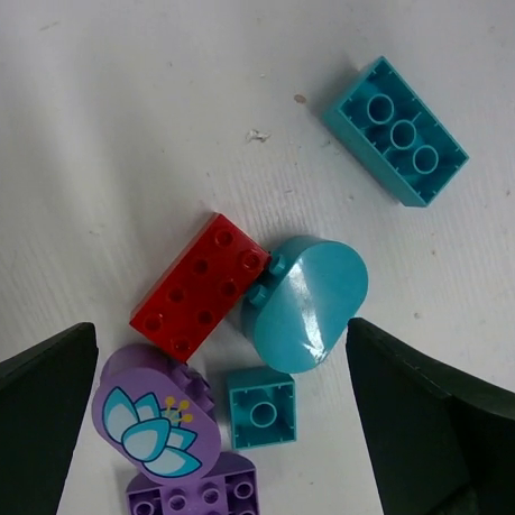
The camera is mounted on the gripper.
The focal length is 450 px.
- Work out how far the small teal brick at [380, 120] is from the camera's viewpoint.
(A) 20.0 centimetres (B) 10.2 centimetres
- A
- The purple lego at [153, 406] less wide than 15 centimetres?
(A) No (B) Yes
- B
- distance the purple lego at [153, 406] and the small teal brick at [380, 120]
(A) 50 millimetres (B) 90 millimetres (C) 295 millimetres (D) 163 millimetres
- D
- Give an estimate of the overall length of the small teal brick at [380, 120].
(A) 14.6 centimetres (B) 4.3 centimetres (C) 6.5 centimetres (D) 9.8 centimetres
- C
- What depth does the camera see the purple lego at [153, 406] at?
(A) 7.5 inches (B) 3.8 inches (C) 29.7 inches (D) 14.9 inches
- A
